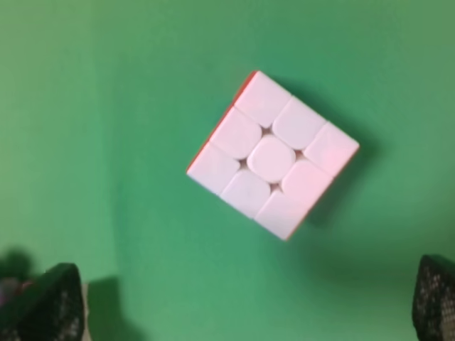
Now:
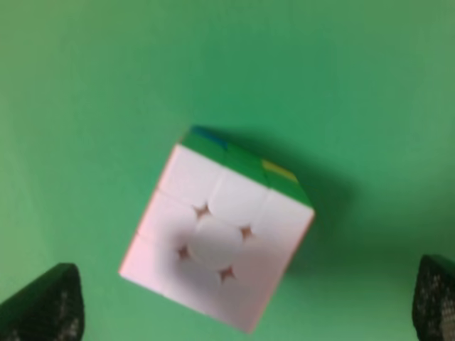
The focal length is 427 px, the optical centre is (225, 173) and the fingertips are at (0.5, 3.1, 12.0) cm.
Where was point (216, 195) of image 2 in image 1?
[281, 118]
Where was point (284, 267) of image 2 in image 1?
[322, 191]
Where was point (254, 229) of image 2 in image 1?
[307, 152]
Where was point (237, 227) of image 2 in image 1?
[293, 149]
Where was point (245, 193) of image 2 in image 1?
[306, 120]
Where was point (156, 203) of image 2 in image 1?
[230, 117]
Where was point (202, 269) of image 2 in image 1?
[256, 179]
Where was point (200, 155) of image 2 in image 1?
[275, 82]
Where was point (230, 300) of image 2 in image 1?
[274, 209]
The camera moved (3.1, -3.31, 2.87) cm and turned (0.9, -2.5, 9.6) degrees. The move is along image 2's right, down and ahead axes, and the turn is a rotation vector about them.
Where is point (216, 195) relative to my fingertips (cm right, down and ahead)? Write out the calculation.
In image 1: (281, 118)
Lens distortion: small
Corrected for the turn = (281, 118) rotated by (-0.9, 2.5, -9.6) degrees = (290, 114)
Shift in y = 114 - 195 = -81 px
Pixels from centre = 114 - 173 = -59 px
Depth = (focal length * move down - pixels from centre * move ahead) / shift = (427 * (-3.31) - (-59) * 2.87) / (-81) = (-1413.37 - (-169.33)) / (-81) = -1244.04 / (-81) = 15.4 cm
Right of the camera = (x - centre x) * depth / focal length = (216 - 225) * 15.4 / 427 = -0.3 cm
Down from the camera = (y - centre y) * depth / focal length = (195 - 173) * 15.4 / 427 = 0.8 cm
From the fingertips = (right, down, depth) - fingertips = (-0.3, 0.8, 15.4) - (0.5, 3.1, 12.0) = (-0.8, -2.3, 3.4) cm
Between the fingers? no
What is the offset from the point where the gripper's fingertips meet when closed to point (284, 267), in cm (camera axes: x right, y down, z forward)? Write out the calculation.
In image 1: (322, 191)
Lens distortion: small
Corrected for the turn = (322, 191) rotated by (-0.9, 2.5, -9.6) degrees = (344, 180)
Shift in y = 180 - 267 = -87 px
Pixels from centre = 180 - 173 = 7 px
Depth = (focal length * move down - pixels from centre * move ahead) / shift = (427 * (-3.31) - 7 * 2.87) / (-87) = (-1413.37 - 20.09) / (-87) = -1433.46 / (-87) = 16.5 cm
Right of the camera = (x - centre x) * depth / focal length = (284 - 225) * 16.5 / 427 = 2.3 cm
Down from the camera = (y - centre y) * depth / focal length = (267 - 173) * 16.5 / 427 = 3.6 cm
From the fingertips = (right, down, depth) - fingertips = (2.3, 3.6, 16.5) - (0.5, 3.1, 12.0) = (1.8, 0.5, 4.5) cm
Between the fingers? no
